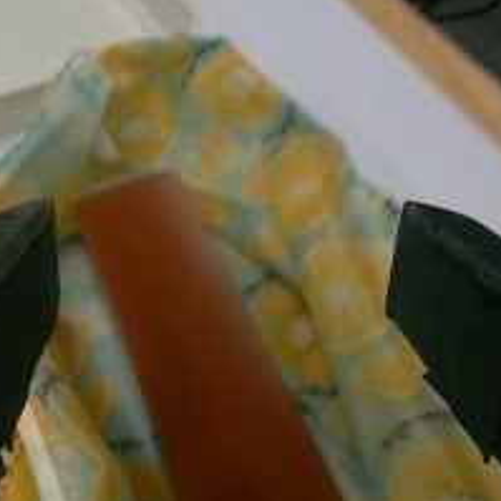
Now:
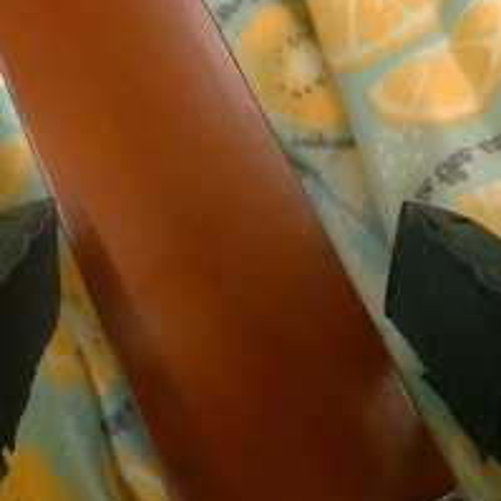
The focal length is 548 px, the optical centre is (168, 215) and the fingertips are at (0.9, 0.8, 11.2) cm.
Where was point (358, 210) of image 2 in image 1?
[345, 442]
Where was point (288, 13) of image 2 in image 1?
[290, 297]
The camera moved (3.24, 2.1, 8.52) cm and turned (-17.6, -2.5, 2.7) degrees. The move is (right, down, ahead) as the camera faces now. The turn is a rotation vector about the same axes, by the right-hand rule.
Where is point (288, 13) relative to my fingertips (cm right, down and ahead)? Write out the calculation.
Same point in image 1: (290, 297)
Lens distortion: small
Corrected for the turn = (290, 297) rotated by (17.6, 2.5, -2.7) degrees = (316, 121)
Parallax in y = 121 - 13 = 108 px
Pixels from centre = 121 - 215 = -94 px
Depth = (focal length · move down - pixels from centre · move ahead) / parallax = (548 · 2.1 - (-94) · 8.52) / 108 = (1150.8 - (-800.88)) / 108 = 1951.68 / 108 = 18.1 cm
Right of the camera = (x - centre x) · depth / focal length = (288 - 168) · 18.1 / 548 = 4.0 cm
Down from the camera = (y - centre y) · depth / focal length = (13 - 215) · 18.1 / 548 = -6.7 cm
Offset = (right, down, depth) - fingertips = (4.0, -6.7, 18.1) - (0.9, 0.8, 11.2) = (3.1, -7.5, 6.9) cm
Is that point where the fingertips would close? no
